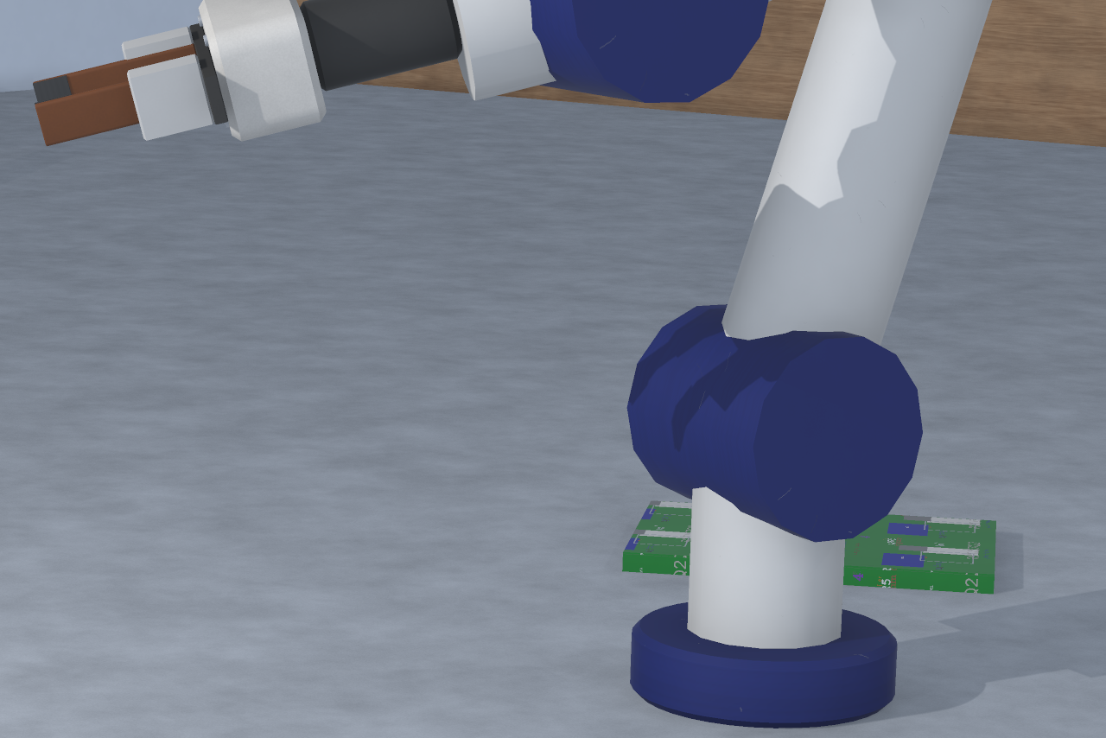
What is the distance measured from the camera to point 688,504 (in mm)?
2098

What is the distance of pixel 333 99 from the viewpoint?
505.7 cm

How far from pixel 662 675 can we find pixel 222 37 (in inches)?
17.41

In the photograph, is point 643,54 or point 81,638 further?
point 81,638

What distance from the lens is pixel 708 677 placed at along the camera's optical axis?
1.629 m

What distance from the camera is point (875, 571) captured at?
6.351 feet

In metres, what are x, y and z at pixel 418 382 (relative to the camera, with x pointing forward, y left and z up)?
(2.584, 0.108, -0.011)

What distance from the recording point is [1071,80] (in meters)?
4.680

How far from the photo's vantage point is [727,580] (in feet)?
5.410

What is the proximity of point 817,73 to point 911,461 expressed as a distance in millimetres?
205

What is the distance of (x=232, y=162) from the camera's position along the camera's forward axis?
4126 millimetres

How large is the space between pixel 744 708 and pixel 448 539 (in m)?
0.441

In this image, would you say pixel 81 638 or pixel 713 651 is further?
pixel 81 638

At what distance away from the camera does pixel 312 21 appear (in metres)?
1.420

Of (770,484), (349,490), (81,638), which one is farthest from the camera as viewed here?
(349,490)

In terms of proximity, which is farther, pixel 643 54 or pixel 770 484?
pixel 770 484

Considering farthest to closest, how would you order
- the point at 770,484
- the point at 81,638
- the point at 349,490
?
the point at 349,490 > the point at 81,638 > the point at 770,484

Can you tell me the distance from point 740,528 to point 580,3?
1.198 ft

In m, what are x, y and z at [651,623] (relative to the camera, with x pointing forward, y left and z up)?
(1.693, -0.052, -0.134)

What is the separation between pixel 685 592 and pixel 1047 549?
0.278 m

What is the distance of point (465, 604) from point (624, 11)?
563 mm

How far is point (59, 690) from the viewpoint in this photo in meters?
1.661

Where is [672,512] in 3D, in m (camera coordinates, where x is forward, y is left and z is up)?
(2.071, -0.077, -0.093)
